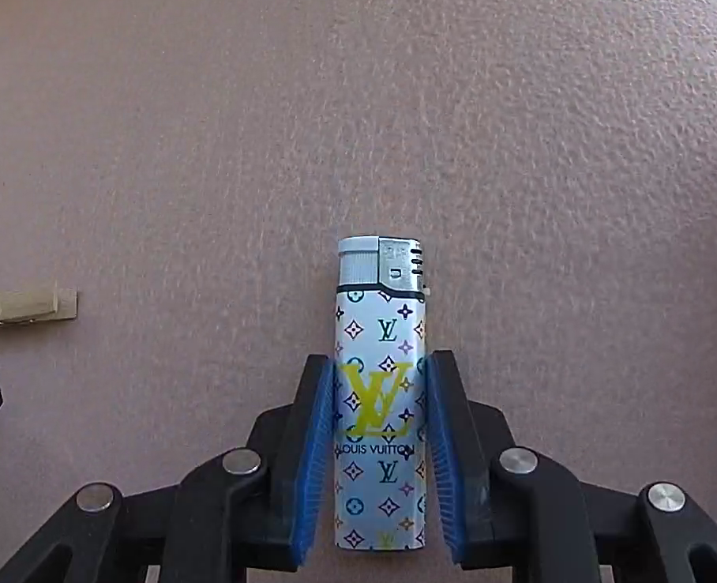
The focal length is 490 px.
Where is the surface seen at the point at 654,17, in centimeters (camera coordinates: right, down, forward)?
(11.5, -10.4, 14.2)

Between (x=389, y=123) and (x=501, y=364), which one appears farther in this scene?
(x=389, y=123)

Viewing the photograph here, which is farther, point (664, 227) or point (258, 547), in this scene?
point (664, 227)

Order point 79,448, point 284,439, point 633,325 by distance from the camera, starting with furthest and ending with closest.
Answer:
point 79,448 > point 633,325 > point 284,439

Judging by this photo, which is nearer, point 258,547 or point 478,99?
point 258,547

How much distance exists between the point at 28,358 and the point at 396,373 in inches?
5.41

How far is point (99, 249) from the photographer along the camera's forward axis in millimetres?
157

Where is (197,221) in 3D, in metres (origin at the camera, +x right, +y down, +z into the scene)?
(-0.053, -0.022, 0.152)

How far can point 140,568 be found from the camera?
7.0 centimetres

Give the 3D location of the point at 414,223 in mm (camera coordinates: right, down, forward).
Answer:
(16, -20, 138)

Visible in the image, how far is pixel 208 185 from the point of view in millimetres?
155

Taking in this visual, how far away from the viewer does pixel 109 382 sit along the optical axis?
0.143 metres

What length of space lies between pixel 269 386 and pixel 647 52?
0.563ft

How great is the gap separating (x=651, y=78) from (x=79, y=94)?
0.776 ft

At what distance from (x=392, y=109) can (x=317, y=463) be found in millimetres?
110

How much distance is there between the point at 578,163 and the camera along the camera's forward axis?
0.439 ft

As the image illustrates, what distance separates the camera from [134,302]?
0.149 metres

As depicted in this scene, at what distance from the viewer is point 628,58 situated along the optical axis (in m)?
0.139

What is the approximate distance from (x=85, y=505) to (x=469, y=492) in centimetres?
6.5

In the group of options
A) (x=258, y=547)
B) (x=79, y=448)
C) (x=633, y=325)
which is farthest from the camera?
(x=79, y=448)

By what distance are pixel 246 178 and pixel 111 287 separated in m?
0.060

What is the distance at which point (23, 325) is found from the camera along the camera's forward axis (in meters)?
0.155

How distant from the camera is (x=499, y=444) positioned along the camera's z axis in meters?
0.089
